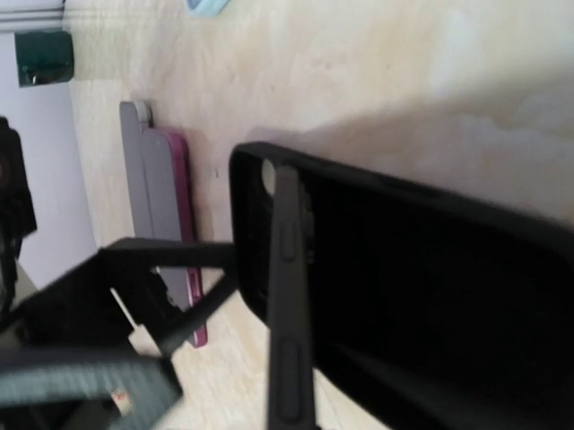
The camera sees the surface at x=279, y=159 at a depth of 0.16 m.
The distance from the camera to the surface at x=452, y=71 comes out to 0.10 m.
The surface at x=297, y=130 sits 0.17 m from the camera.
